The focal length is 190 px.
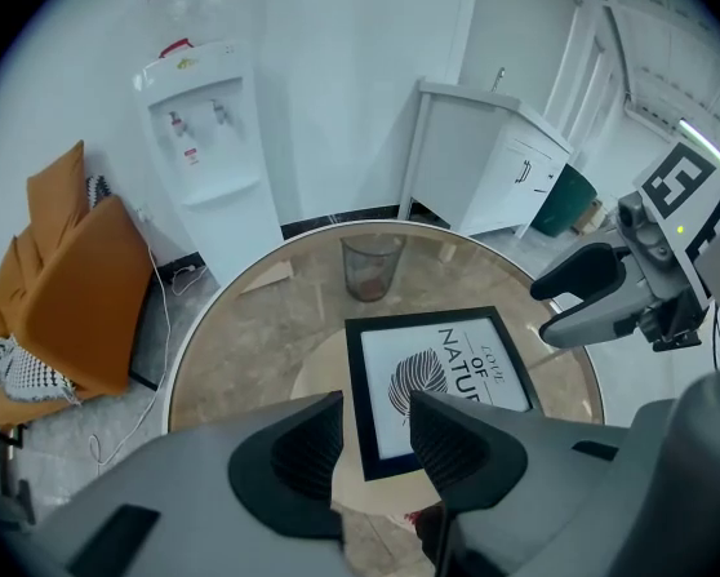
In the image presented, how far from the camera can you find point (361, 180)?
960mm

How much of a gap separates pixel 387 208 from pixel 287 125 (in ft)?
2.359

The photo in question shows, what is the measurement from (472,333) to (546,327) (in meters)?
0.091

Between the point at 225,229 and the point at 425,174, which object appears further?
the point at 425,174

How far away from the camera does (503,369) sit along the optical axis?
0.171 m

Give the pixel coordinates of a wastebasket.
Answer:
(370, 269)

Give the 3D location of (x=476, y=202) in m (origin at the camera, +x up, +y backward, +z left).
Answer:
(0.388, -0.736, -0.506)

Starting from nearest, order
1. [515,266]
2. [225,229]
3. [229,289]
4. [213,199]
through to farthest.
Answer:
[229,289] → [515,266] → [213,199] → [225,229]

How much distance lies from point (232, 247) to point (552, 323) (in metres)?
0.781

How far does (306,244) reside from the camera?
0.315 meters

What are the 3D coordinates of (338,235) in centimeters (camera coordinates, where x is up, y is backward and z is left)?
(9.4, -34.0, 3.8)

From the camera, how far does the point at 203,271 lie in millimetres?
868

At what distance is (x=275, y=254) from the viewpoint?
28.5 cm

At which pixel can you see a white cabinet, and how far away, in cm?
[489,169], 61.7 cm

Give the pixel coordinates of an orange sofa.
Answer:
(71, 298)

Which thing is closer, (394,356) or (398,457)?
(398,457)

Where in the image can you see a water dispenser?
(213, 156)

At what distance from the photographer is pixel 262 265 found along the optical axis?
0.900 ft

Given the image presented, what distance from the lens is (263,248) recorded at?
668 millimetres

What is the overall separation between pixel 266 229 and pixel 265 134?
411 mm

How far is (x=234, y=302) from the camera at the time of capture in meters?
0.245
